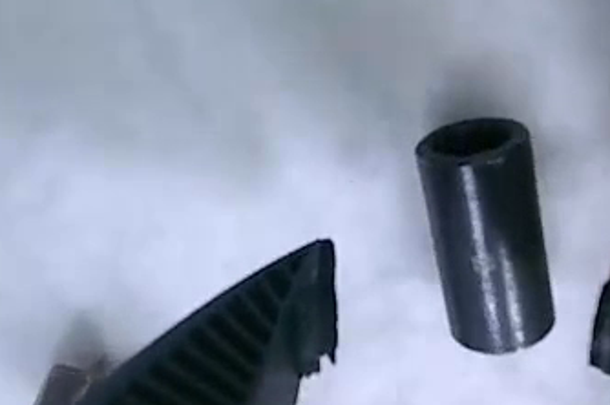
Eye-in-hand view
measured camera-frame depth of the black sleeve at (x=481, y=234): 12.2 centimeters
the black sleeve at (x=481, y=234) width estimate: 1.7 centimeters
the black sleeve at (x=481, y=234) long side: 3.7 centimeters
